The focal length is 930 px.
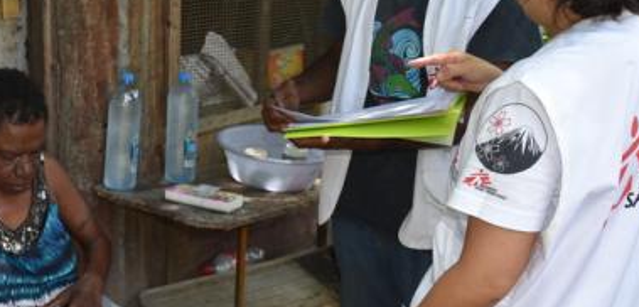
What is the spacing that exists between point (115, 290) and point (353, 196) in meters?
1.38

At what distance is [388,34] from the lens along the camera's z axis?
106 inches

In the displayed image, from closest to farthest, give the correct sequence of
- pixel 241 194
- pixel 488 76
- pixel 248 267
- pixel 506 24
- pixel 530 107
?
1. pixel 530 107
2. pixel 488 76
3. pixel 506 24
4. pixel 241 194
5. pixel 248 267

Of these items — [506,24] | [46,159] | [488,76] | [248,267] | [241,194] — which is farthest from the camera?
[248,267]

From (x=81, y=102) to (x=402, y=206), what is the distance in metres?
1.31

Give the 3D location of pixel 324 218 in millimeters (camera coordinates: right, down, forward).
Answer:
(14, 199, 2854)

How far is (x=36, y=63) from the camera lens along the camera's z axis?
10.4 feet

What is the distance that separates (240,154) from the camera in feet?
11.7

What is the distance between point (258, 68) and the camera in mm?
4198

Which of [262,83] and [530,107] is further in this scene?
[262,83]

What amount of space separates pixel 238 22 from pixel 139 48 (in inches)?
25.8

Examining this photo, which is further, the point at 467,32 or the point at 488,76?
the point at 467,32

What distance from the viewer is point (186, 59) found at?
384cm

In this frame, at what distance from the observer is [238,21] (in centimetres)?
404

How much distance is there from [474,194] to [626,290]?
404mm

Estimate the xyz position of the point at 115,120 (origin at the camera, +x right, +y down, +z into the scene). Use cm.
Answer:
(-76, -12, 342)

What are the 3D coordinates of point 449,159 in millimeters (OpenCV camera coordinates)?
(338, 15, 2487)

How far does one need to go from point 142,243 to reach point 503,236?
248 cm

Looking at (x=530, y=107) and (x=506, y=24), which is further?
(x=506, y=24)

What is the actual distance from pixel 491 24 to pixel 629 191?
36.0 inches

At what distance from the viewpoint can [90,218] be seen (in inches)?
119

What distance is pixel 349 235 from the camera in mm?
2844

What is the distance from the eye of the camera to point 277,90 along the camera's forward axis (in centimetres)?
288
